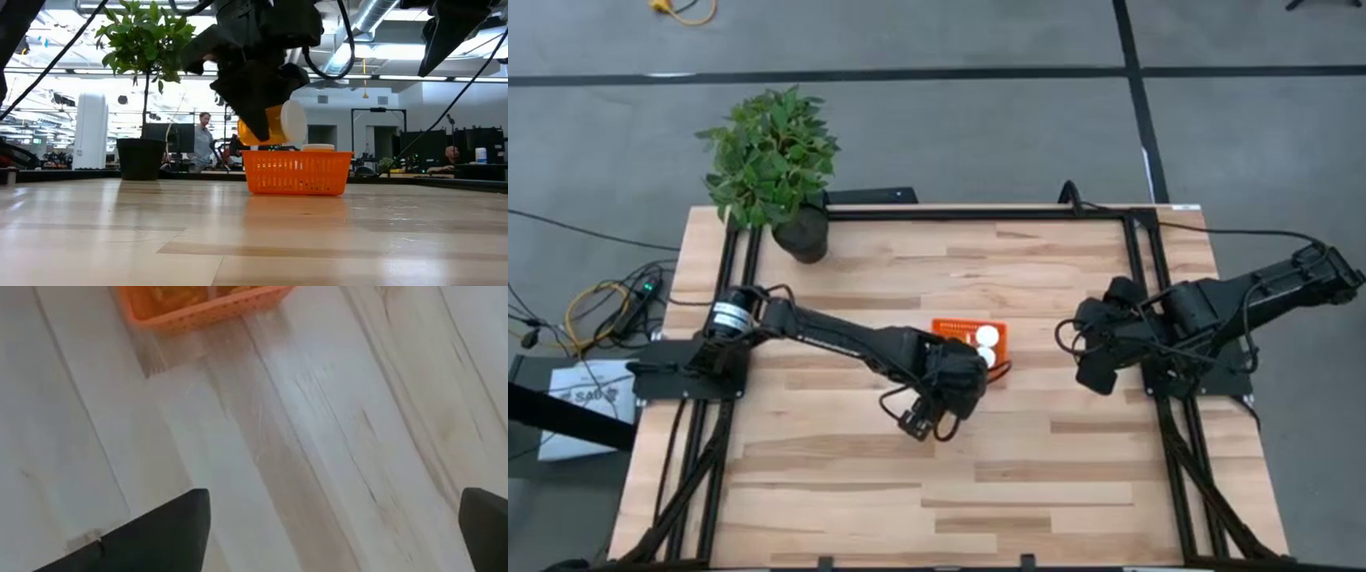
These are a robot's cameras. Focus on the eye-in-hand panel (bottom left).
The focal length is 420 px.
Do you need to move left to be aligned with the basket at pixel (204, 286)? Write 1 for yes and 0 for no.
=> 1
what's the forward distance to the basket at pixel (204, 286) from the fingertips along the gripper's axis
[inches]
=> Approximately 7.9 inches.
